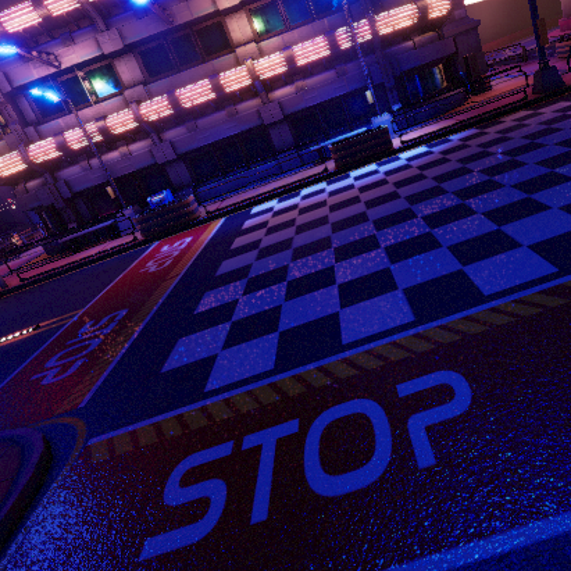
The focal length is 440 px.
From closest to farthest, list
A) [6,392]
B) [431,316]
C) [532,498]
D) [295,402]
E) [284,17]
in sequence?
[532,498] → [295,402] → [431,316] → [6,392] → [284,17]

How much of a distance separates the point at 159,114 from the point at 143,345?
13502 millimetres

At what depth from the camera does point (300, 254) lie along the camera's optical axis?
9194mm

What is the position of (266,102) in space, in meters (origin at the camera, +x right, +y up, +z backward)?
(-0.75, 7.84, -18.46)

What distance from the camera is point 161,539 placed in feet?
13.2

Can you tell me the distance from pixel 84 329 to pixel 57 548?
6402mm

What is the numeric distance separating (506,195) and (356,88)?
41.3 feet

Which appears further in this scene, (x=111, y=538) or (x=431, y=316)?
(x=431, y=316)

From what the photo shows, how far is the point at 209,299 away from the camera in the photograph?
8.94 metres

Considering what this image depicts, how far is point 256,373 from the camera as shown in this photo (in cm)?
574

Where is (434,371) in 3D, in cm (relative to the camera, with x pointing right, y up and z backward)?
(149, -83, -433)

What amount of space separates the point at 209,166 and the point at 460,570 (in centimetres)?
1992

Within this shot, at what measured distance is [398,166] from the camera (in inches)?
526

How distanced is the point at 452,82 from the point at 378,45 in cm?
529

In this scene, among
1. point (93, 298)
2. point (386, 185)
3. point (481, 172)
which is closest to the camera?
point (481, 172)

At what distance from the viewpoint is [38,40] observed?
18.6 m

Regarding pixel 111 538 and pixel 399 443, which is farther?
pixel 111 538

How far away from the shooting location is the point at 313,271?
26.5 feet

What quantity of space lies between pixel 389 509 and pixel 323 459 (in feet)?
2.72

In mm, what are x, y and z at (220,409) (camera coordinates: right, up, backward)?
(-690, -1365, -5369)

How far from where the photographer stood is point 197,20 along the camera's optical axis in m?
17.8

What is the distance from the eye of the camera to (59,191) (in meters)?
20.8

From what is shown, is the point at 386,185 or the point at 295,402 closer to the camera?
the point at 295,402
